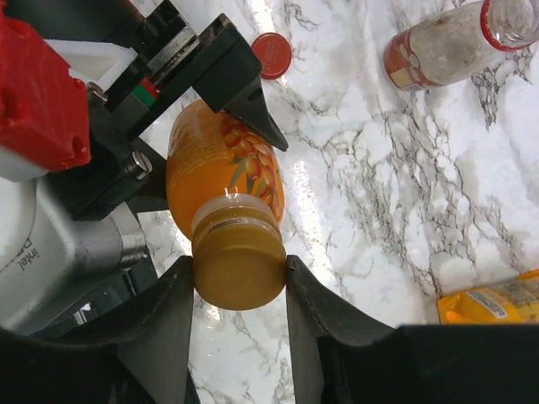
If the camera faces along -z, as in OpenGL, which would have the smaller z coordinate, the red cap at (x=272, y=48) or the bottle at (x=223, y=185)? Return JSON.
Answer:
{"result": "the red cap"}
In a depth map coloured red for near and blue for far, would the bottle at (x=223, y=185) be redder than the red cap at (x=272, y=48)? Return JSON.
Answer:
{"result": "yes"}
